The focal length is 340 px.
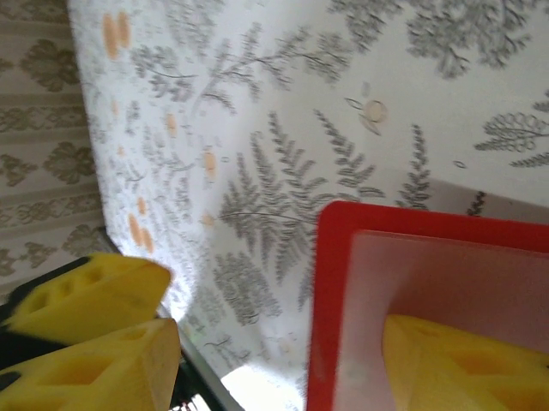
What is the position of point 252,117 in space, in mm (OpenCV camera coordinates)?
(-12, -45, 171)

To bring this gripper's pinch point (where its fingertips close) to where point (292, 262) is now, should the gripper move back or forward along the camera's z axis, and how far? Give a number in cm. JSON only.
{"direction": "forward", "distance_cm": 8.0}

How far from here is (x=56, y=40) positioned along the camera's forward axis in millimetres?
461

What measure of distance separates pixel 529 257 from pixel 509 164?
2.7 centimetres

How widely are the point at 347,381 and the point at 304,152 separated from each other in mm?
91

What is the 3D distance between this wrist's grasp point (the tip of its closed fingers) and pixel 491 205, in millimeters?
70

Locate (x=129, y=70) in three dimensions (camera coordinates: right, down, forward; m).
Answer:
(-0.128, -0.117, 0.289)

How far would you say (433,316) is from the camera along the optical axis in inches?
3.47

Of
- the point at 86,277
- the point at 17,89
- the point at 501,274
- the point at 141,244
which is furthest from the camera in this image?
the point at 17,89

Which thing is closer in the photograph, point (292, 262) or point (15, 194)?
point (292, 262)

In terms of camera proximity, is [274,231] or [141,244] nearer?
[274,231]

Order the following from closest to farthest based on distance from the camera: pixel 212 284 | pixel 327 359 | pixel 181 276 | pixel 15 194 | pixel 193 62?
pixel 327 359
pixel 193 62
pixel 212 284
pixel 181 276
pixel 15 194

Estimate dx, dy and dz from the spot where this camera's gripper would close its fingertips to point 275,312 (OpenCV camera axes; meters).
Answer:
(-0.002, 0.027, 0.103)

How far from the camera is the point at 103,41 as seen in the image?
1.070 feet

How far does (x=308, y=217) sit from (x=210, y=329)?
17.4cm

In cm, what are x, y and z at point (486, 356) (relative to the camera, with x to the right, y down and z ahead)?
(4.4, 3.2, 7.0)

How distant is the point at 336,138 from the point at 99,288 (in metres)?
0.115

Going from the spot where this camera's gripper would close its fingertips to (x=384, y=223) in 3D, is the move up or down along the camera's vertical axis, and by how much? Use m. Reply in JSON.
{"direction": "up", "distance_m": 0.031}

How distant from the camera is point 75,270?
0.150 metres

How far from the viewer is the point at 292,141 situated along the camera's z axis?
152mm

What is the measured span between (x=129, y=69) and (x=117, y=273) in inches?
8.63

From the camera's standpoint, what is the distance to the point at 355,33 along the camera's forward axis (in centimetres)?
11.6

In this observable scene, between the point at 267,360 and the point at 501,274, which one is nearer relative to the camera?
the point at 501,274

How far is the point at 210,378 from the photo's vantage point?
12.04 inches

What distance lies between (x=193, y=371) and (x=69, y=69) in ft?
1.472

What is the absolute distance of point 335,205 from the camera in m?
0.090

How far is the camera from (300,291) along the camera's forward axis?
0.569 feet
